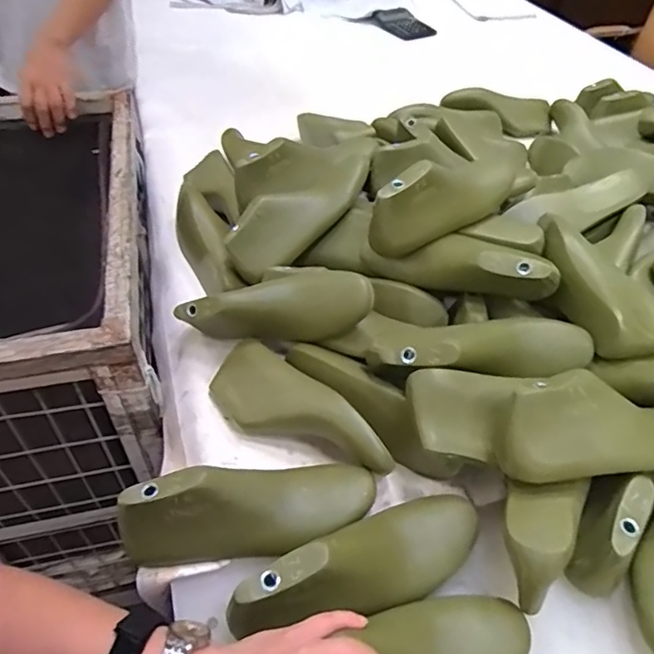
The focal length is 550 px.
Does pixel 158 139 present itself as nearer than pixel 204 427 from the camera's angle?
No

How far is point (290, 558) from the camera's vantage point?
0.454 metres

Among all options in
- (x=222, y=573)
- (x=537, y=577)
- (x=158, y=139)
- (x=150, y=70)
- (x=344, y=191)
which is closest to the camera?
(x=537, y=577)

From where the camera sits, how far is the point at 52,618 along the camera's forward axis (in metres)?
0.377

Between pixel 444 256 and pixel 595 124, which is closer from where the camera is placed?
pixel 444 256

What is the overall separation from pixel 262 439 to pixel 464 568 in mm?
252

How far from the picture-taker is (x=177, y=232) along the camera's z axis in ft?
2.834

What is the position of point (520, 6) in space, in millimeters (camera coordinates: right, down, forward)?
(628, -1039, 1783)

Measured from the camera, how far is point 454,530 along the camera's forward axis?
0.526 meters

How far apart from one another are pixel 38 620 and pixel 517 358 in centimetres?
48.9

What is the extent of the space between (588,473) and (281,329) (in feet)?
1.189

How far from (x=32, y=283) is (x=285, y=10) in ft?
3.487

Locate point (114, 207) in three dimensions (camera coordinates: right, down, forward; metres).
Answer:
(-0.294, -0.165, 0.760)

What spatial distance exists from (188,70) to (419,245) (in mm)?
906

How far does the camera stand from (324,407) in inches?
22.91

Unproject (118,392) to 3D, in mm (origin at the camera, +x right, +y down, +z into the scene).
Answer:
(-244, 77, 643)

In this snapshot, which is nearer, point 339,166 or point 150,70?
point 339,166

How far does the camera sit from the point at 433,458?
1.910 ft

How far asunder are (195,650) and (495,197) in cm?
61.8

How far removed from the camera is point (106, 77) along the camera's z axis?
116.8cm

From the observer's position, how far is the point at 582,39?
173.5 centimetres

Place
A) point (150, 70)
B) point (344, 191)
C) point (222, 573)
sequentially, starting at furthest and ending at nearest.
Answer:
point (150, 70) > point (344, 191) > point (222, 573)

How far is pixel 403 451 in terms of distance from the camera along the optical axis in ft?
1.935
